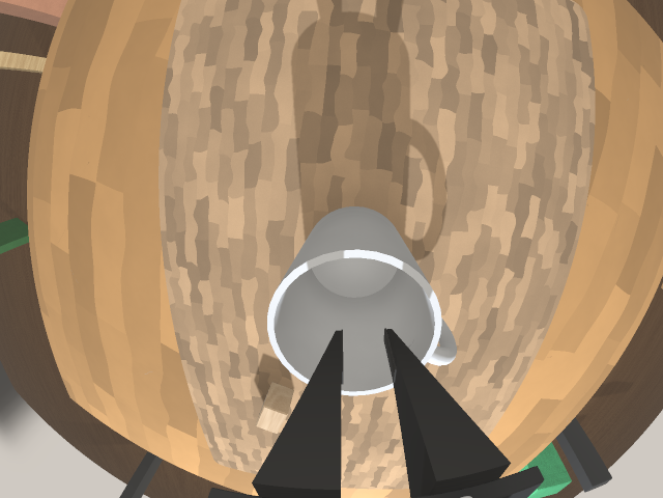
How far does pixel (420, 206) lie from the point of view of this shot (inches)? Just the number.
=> 7.6
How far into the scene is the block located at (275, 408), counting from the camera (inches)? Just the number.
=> 8.8
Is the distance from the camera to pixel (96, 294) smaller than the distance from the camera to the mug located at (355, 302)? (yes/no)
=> No.
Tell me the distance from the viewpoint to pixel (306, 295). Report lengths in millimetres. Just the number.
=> 176
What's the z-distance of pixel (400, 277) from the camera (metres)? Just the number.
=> 0.189
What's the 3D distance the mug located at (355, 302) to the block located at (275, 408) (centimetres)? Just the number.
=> 12.6
